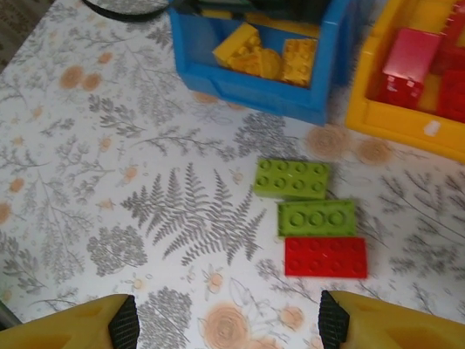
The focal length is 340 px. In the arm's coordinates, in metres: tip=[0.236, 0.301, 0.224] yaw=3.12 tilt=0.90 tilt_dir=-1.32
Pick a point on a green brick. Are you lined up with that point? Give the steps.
Green brick: at (284, 179)
Going straight down, the gripper lands at: (308, 321)
Offset right in the image: about -0.007 m
Offset up in the image: about 0.116 m
Image right, in the arm's axes = (cos(yaw), sin(yaw)) = (cos(3.12), sin(3.12)) = (-1.000, 0.022)
Image up, in the arm's axes = (-sin(yaw), cos(yaw)) = (-0.022, -1.000)
Move = offset right * image right + offset up * image up = -0.007 * (-1.000, 0.022) + 0.116 * (-0.022, -1.000) = (0.004, -0.116) m
Goal = tip + move = (0.236, 0.301) + (0.004, -0.116) = (0.240, 0.185) m
Distance to move = sqrt(0.004^2 + (-0.116)^2) = 0.116 m
Lined up (within 0.02 m)? 0.116 >= 0.02, so no
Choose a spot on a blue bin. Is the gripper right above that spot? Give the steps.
Blue bin: at (197, 34)
Going straight down, the gripper lands at: (308, 321)
Offset right in the image: about -0.070 m
Offset up in the image: about 0.256 m
Image right, in the arm's axes = (cos(yaw), sin(yaw)) = (cos(3.12), sin(3.12)) = (-1.000, 0.022)
Image up, in the arm's axes = (-sin(yaw), cos(yaw)) = (-0.022, -1.000)
Move = offset right * image right + offset up * image up = -0.070 * (-1.000, 0.022) + 0.256 * (-0.022, -1.000) = (0.064, -0.258) m
Goal = tip + move = (0.236, 0.301) + (0.064, -0.258) = (0.300, 0.043) m
Distance to move = sqrt(0.064^2 + (-0.258)^2) = 0.266 m
Lined up (within 0.02 m)? 0.266 >= 0.02, so no
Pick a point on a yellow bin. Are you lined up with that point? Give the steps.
Yellow bin: at (422, 0)
Going straight down, the gripper lands at: (308, 321)
Offset right in the image: about 0.144 m
Offset up in the image: about 0.287 m
Image right, in the arm's axes = (cos(yaw), sin(yaw)) = (cos(3.12), sin(3.12)) = (-1.000, 0.022)
Image up, in the arm's axes = (-sin(yaw), cos(yaw)) = (-0.022, -1.000)
Move = offset right * image right + offset up * image up = 0.144 * (-1.000, 0.022) + 0.287 * (-0.022, -1.000) = (-0.150, -0.284) m
Goal = tip + move = (0.236, 0.301) + (-0.150, -0.284) = (0.086, 0.017) m
Distance to move = sqrt((-0.150)^2 + (-0.284)^2) = 0.321 m
Lined up (within 0.02 m)? 0.321 >= 0.02, so no
